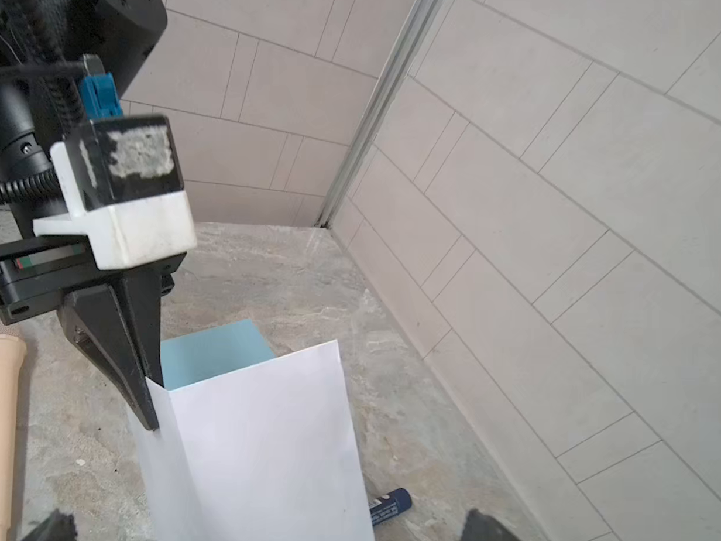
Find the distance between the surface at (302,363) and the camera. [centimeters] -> 19.0
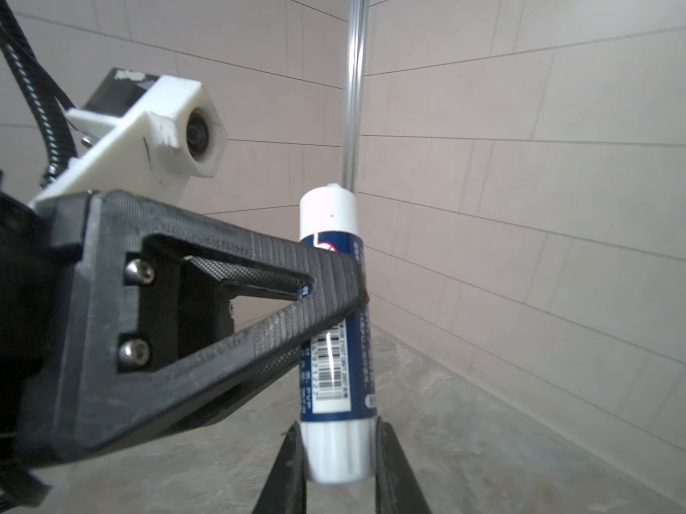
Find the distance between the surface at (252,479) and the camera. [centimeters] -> 40.3
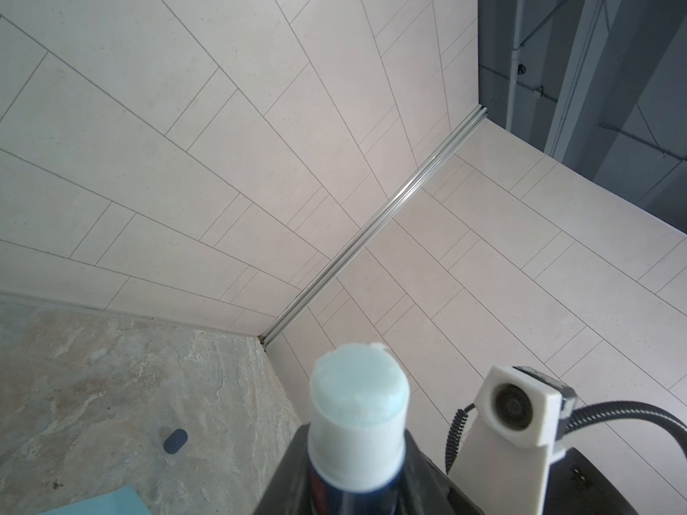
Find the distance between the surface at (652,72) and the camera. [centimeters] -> 236.3
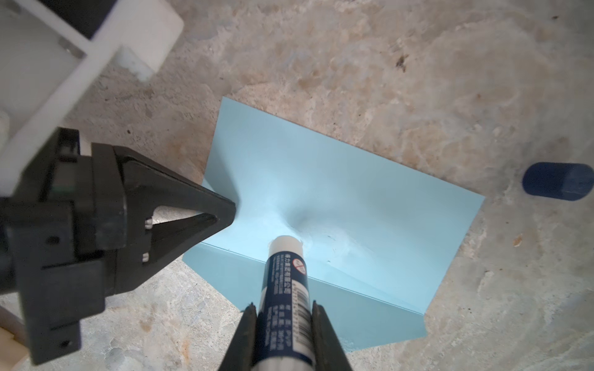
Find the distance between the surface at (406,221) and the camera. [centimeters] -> 17.6
